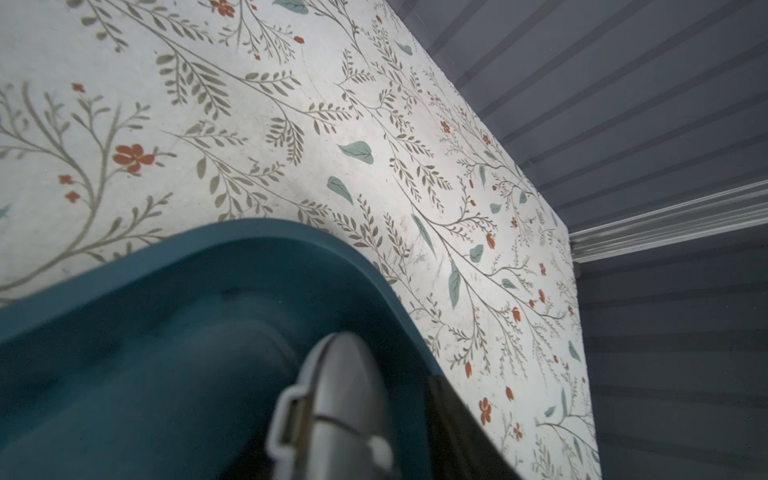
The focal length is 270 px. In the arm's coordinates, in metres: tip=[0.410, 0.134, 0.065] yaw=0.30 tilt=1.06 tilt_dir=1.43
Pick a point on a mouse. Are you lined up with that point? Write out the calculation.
Mouse: pixel (332, 407)
Going straight down, the gripper lands at: (307, 383)
Offset right in the picture ≈ -0.023 m (measured parallel to the ground, though from here the point appears right of the landing spot)
Offset up in the picture ≈ -0.003 m
Picture right, in the arm's axes = (cos(yaw), sin(yaw)) = (cos(0.30), sin(0.30)) = (0.955, 0.296)
Picture up, in the arm's axes = (-sin(yaw), cos(yaw)) = (-0.296, 0.955)
Move = offset right · picture right + offset up · picture up = -0.023 · (0.955, 0.296) + (-0.003) · (-0.296, 0.955) = (-0.021, -0.010) m
Target = tip + move = (0.410, 0.134) + (-0.021, -0.010) = (0.389, 0.124) m
Length of the move = √((-0.021)² + (-0.010)²) = 0.023 m
Lined up (within 0.02 m)? 0.023 ≥ 0.02, so no
